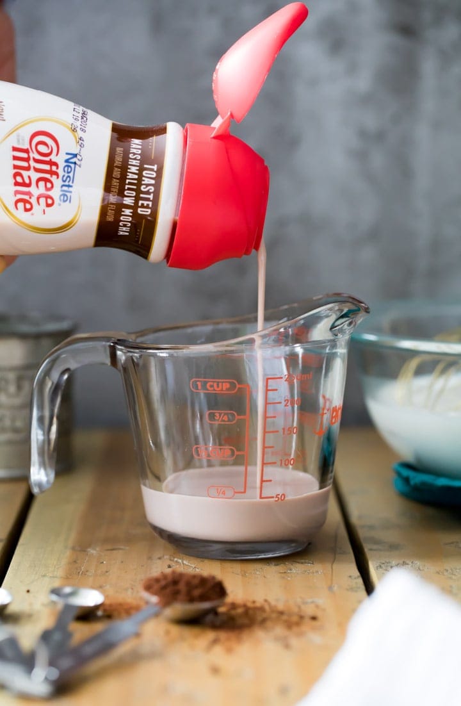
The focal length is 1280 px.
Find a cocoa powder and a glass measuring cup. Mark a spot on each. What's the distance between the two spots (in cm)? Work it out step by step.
Cocoa powder: pixel (184, 587), depth ≈ 47.9 cm
Glass measuring cup: pixel (222, 421), depth ≈ 52.1 cm
Gap across the image ≈ 6.2 cm
Depth gap = 52.1 - 47.9 = 4.2 cm
Distance = √(gap across the image² + depth gap²) = √(6.2² + 4.2²) = 7.5 cm
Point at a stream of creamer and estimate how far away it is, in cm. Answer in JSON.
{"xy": [260, 362], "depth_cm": 51.5}
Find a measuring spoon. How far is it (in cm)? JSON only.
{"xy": [121, 635], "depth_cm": 45.3}
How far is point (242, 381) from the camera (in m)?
0.52
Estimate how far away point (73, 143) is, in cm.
50.1
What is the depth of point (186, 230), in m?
0.51
